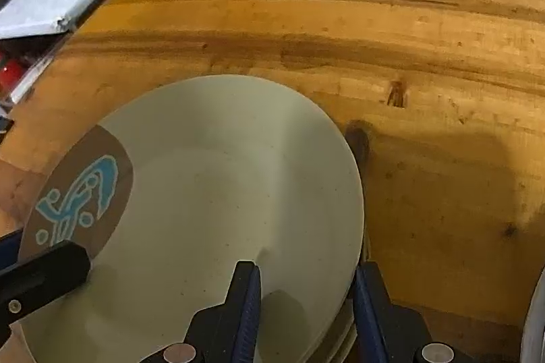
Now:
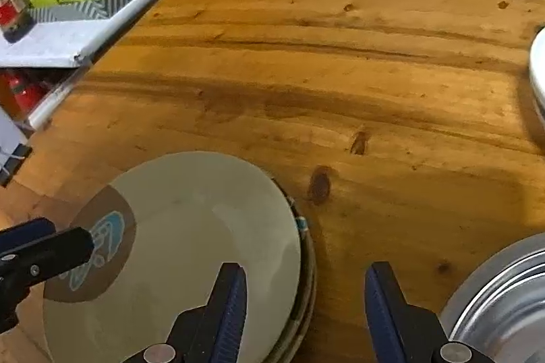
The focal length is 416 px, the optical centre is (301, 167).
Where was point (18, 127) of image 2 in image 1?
[0, 106]
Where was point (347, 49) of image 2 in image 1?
out of view
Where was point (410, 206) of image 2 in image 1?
[463, 163]
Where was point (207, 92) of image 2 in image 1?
[211, 45]
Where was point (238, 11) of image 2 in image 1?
out of view
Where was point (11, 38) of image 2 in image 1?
out of view
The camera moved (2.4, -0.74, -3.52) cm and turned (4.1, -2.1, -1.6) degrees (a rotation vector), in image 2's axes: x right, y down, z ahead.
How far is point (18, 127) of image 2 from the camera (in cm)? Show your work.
Same point in image 1: (0, 106)
Lens distortion: too large to triangulate
Depth by eye ~ 102.4 cm
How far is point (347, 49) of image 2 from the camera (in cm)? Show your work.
Same point in image 1: out of view, so can't triangulate
Depth by eye ~ 31.8 cm
